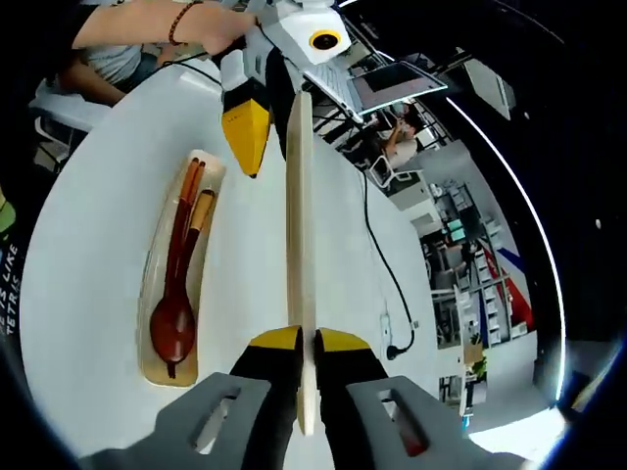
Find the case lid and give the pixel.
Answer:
(298, 245)

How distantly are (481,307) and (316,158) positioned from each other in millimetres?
4626

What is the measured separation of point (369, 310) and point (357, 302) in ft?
0.160

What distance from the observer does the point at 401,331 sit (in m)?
0.465

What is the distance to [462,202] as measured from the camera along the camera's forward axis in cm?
398.2

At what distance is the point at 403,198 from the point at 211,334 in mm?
3389

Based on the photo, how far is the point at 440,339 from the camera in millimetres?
2590

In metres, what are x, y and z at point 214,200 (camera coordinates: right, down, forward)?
(-0.109, -0.039, 0.213)

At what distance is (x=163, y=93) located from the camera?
197mm

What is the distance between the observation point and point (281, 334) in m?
0.093

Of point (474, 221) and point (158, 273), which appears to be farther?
point (474, 221)

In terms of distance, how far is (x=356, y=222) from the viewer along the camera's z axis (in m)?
0.475

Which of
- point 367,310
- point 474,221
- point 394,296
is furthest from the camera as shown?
point 474,221

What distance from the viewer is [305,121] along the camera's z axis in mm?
119

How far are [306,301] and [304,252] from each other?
26 mm

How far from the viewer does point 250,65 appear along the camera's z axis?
0.353 feet

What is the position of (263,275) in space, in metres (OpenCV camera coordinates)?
(-0.057, 0.049, 0.239)

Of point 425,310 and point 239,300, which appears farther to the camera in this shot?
point 425,310
